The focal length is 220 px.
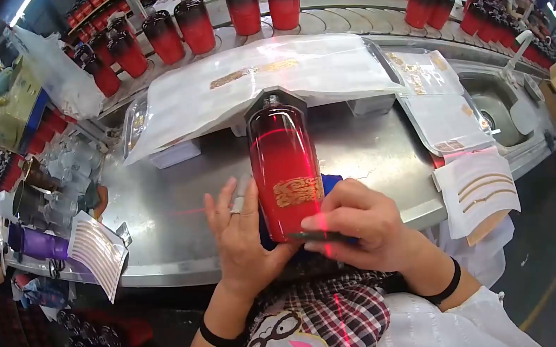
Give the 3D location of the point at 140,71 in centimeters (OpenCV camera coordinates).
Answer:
(-42.8, -31.6, 51.6)

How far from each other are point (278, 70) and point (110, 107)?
0.52 m

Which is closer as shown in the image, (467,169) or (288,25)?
(467,169)

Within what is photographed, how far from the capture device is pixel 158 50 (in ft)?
1.53

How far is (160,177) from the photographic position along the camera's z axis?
435mm

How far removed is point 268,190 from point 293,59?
1.011 ft

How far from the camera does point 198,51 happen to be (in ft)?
1.66

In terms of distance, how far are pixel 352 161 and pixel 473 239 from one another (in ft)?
0.97

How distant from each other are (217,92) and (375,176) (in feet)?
1.11

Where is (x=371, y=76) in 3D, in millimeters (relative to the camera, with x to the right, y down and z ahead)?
(186, -198, 378)

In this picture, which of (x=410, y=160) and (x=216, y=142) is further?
(x=216, y=142)

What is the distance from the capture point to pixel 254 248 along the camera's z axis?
23.1 centimetres

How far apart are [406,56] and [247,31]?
0.45 metres

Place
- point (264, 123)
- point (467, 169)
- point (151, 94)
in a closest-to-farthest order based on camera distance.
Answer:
point (264, 123)
point (467, 169)
point (151, 94)

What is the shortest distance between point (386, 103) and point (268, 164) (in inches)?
11.07

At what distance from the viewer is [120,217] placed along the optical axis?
0.39 m

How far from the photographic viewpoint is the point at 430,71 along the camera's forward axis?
448 millimetres

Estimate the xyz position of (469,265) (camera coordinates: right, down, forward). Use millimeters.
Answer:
(860, 410, 617)

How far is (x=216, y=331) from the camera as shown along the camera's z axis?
229mm

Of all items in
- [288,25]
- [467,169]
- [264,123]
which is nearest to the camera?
[264,123]

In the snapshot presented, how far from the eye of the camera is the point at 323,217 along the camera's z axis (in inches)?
7.13

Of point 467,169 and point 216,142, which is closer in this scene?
point 467,169

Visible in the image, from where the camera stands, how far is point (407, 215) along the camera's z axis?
0.32 meters
